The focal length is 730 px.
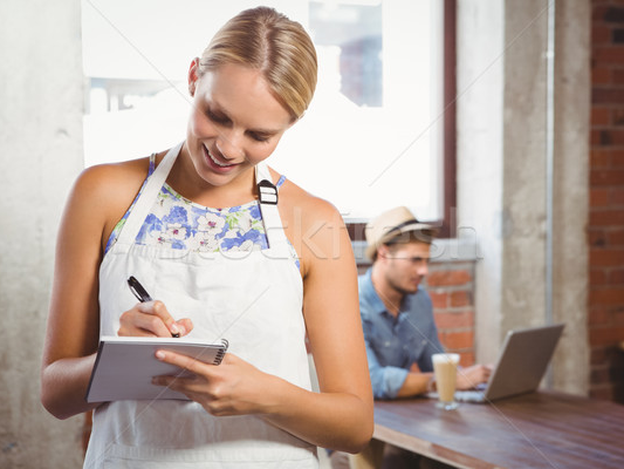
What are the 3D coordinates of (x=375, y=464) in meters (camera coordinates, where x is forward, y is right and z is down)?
(2.04, 0.18, 0.64)

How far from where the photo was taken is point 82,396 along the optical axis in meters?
1.07

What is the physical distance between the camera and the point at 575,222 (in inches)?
125

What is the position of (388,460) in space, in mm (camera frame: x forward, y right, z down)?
(2201, 230, 680)

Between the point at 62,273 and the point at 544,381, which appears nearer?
the point at 62,273

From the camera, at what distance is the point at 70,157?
2.35 metres

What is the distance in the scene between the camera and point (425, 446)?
5.72 feet

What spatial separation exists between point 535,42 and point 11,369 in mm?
2371

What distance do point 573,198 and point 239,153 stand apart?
2.43 meters

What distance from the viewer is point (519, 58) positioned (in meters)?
3.03

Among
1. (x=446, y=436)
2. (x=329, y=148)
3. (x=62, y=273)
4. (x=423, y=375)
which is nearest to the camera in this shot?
(x=62, y=273)

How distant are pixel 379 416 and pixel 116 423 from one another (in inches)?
41.1

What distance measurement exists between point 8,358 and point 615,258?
2.54 meters

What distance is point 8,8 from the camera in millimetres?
2248

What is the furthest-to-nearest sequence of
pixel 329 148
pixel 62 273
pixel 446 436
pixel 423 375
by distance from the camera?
pixel 329 148
pixel 423 375
pixel 446 436
pixel 62 273

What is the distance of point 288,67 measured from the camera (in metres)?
1.08

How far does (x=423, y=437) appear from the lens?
5.88 feet

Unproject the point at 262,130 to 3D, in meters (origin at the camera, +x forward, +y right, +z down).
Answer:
(1.10, -0.07, -0.16)

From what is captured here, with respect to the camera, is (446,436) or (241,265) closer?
(241,265)

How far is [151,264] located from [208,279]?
0.09 m

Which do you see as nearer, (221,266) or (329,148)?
(221,266)

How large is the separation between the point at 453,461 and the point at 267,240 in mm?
788

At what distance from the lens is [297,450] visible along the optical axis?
45.3 inches
